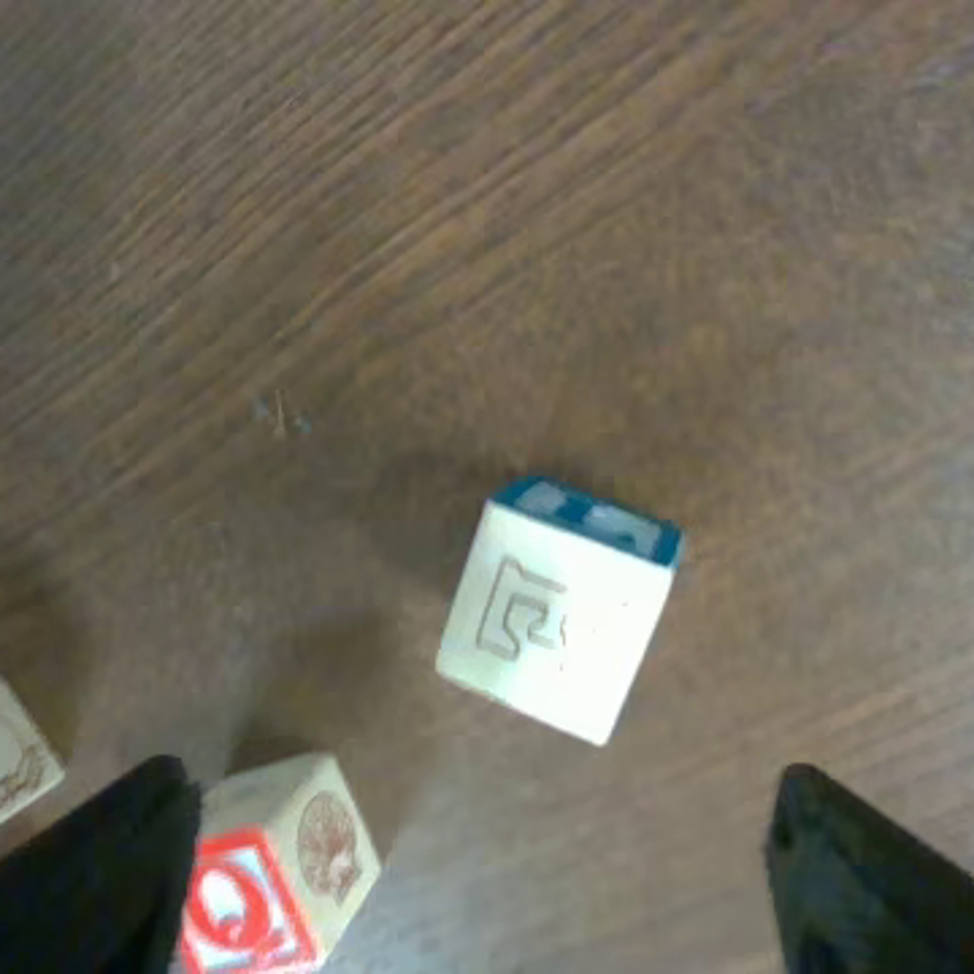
fingertips to the pale block at (x=572, y=564): 4.8 cm
